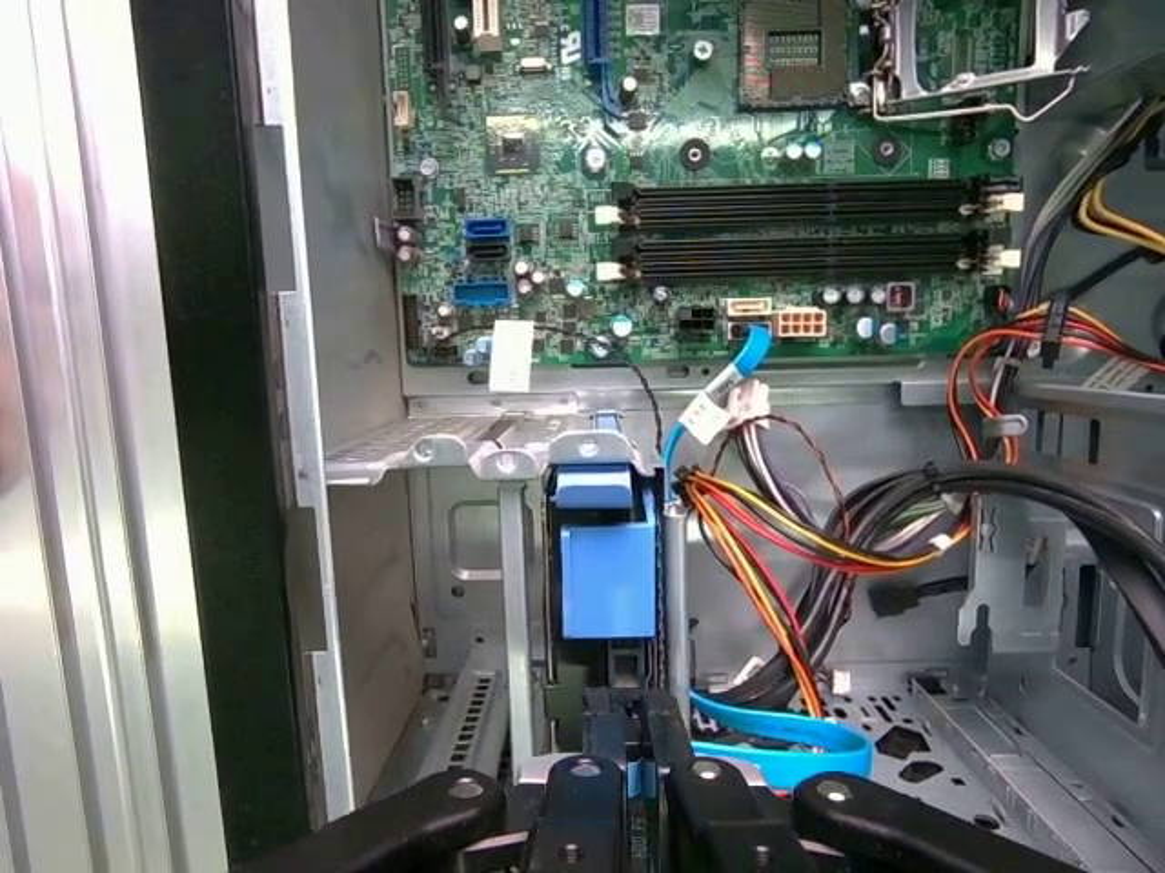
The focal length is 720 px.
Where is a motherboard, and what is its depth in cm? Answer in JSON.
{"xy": [652, 177], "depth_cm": 28.6}
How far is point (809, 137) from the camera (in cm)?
28.2
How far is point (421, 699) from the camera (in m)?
0.308
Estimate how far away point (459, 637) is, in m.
0.329
